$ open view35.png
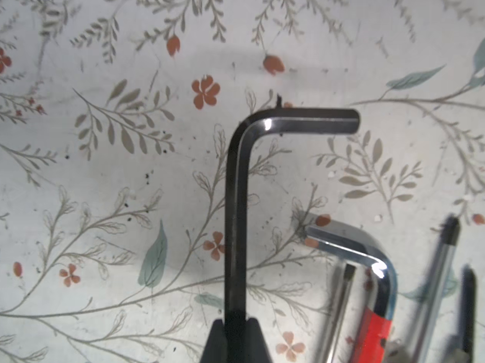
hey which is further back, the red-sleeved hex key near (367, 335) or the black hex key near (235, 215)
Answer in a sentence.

Of the red-sleeved hex key near (367, 335) and the black hex key near (235, 215), the one farther from the camera is the red-sleeved hex key.

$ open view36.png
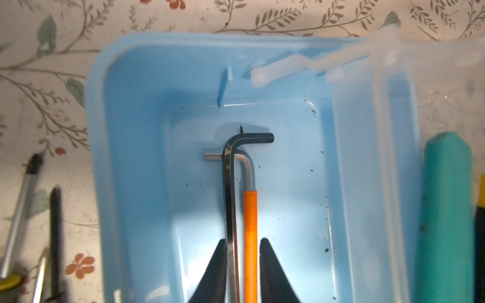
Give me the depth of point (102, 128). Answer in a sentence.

From the lens, point (102, 128) is about 6.2 cm away.

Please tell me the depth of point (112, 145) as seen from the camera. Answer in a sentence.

Judging by eye, point (112, 145) is 6.4 cm from the camera.

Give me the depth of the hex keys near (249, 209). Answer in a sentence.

In this image, the depth of the hex keys near (249, 209) is roughly 13.6 cm.

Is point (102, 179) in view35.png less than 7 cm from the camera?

No.

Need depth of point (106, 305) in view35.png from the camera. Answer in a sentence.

Looking through the camera, point (106, 305) in view35.png is about 14.2 cm away.

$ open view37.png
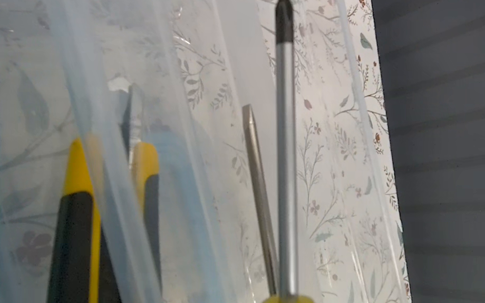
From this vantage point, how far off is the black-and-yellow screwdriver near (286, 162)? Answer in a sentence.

From where the picture was taken, the black-and-yellow screwdriver near (286, 162) is about 9.2 cm away.

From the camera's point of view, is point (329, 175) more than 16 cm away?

Yes.

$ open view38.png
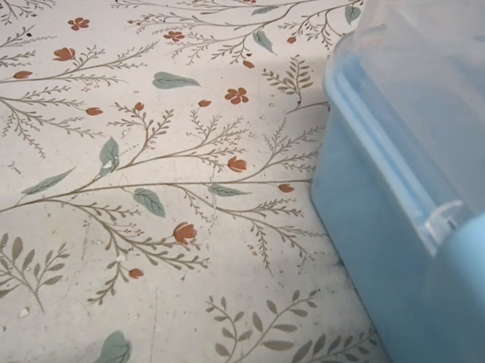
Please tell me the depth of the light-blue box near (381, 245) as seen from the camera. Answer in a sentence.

The scene depth at the light-blue box near (381, 245) is 15.0 cm.

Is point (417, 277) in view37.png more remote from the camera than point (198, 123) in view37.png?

Yes.

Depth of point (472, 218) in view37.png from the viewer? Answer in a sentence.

Point (472, 218) in view37.png appears at a camera distance of 44.4 cm.

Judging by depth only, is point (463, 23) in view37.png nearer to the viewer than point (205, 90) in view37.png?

No.

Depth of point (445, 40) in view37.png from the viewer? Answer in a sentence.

The z-distance from the camera to point (445, 40) in view37.png is 47.0 cm.

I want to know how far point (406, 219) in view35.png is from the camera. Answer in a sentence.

Looking through the camera, point (406, 219) in view35.png is about 13.4 cm away.

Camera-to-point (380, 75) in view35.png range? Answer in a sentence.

In camera coordinates, point (380, 75) in view35.png has a depth of 13.8 cm.

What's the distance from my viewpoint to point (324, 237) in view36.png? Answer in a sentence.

Point (324, 237) in view36.png appears at a camera distance of 15.9 cm.

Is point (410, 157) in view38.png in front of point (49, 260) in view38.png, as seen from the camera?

Yes.

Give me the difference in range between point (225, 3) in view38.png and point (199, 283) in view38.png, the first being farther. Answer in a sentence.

Point (225, 3) in view38.png sits deeper in the scene than point (199, 283) in view38.png, by 17.0 cm.

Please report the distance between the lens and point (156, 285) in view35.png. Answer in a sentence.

Judging by eye, point (156, 285) in view35.png is 14.1 cm from the camera.

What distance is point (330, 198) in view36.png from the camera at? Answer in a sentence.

Along the camera's viewing axis, point (330, 198) in view36.png is 16.0 cm out.

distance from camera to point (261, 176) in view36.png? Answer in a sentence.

The camera is separated from point (261, 176) in view36.png by 14.7 cm.

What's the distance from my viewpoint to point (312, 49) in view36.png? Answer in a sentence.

Point (312, 49) in view36.png has a depth from the camera of 7.7 cm.

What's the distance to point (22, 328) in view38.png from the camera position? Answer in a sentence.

Point (22, 328) in view38.png appears at a camera distance of 15.8 cm.

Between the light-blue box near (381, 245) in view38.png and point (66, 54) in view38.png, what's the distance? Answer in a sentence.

The 3D distance between the light-blue box near (381, 245) in view38.png and point (66, 54) in view38.png comes to 24.7 cm.

